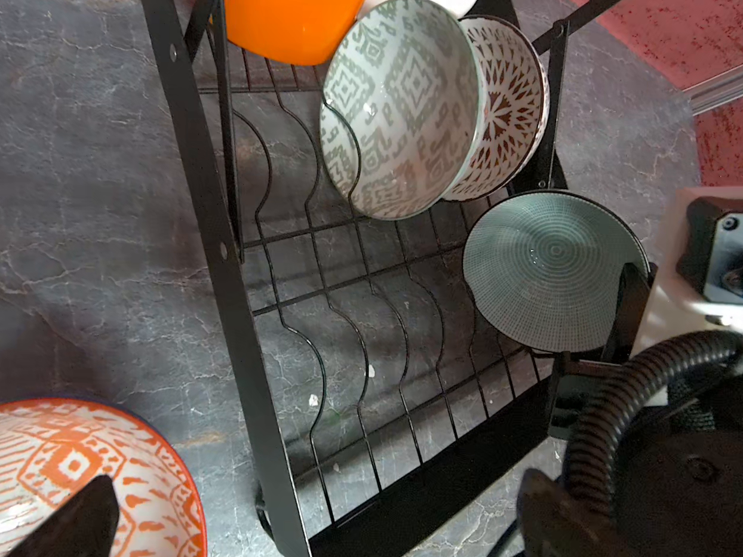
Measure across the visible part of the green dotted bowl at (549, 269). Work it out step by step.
Physical size ~ 10.6 cm
Edge pixels: (511, 338), (583, 199)
Size in pixels = sqrt((583 - 511)**2 + (338 - 199)**2) = 157 px
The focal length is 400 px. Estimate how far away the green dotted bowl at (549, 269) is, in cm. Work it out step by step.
Depth = focal length * physical size / size in pixels = 400 * 10.6 / 157 = 27.0 cm
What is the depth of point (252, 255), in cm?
26.2
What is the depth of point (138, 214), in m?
0.233
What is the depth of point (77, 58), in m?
0.232
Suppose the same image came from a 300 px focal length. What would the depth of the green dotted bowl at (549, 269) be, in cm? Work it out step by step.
Depth = focal length * physical size / size in pixels = 300 * 10.6 / 157 = 20.3 cm
